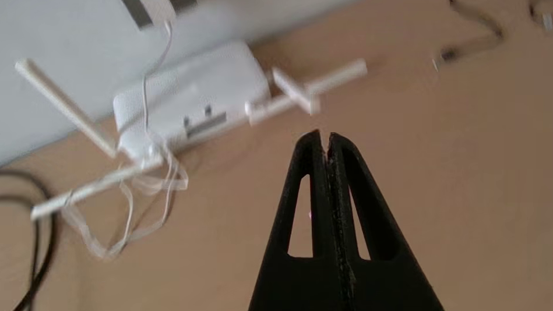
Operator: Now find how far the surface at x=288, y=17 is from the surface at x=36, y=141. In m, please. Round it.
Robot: 0.44
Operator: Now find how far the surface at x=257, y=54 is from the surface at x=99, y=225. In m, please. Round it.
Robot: 0.34
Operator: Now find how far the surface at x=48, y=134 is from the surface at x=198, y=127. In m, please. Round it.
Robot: 0.26
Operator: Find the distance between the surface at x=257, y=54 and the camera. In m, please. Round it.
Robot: 0.61
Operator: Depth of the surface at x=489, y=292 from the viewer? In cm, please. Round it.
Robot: 33
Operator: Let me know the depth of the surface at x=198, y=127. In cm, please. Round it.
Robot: 53
